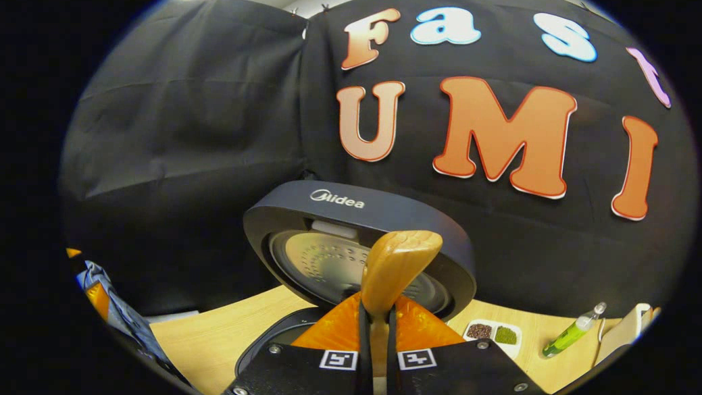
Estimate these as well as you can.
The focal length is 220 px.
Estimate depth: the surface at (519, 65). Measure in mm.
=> 319 millimetres
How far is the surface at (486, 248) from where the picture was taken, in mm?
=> 487 millimetres
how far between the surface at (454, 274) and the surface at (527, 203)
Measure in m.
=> 0.467 metres
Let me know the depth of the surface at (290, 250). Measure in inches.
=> 7.9 inches
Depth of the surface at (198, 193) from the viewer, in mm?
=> 679 millimetres
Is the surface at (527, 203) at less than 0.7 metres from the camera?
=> Yes
